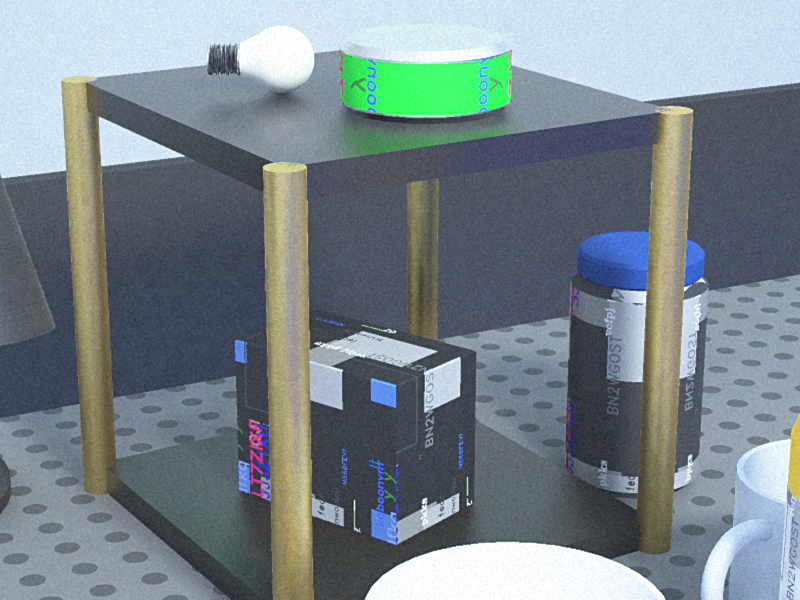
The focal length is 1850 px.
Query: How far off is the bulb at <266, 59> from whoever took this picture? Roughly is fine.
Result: About 934 mm
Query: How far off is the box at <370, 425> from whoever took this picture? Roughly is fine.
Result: About 944 mm
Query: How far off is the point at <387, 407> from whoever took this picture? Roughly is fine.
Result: About 933 mm
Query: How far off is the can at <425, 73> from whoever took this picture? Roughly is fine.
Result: About 873 mm
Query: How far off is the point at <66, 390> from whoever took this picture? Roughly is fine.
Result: About 1358 mm
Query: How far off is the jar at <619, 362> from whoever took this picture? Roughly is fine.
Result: About 1019 mm
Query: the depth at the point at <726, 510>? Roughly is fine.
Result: About 1033 mm
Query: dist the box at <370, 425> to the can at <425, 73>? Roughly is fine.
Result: About 187 mm
